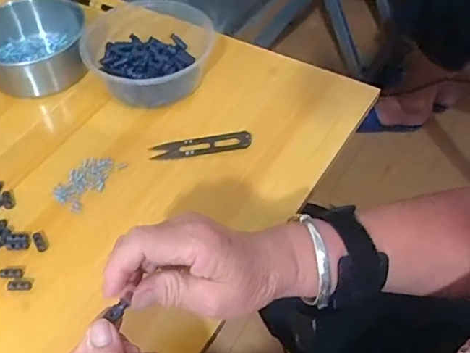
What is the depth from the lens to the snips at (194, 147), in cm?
48.1
